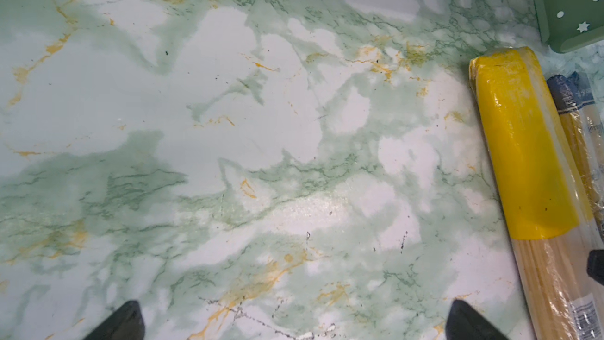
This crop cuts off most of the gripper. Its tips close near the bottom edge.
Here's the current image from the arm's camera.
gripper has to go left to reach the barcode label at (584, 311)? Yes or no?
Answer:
No
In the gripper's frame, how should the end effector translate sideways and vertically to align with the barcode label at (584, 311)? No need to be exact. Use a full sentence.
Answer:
The in-plane displacement from the gripper axis to the barcode label at (584, 311) amounts to 0.22 m right and 0.13 m down.
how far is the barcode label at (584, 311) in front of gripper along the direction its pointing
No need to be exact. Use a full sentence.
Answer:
Along where the gripper points, the separation between its tips and the barcode label at (584, 311) is 0.09 m.
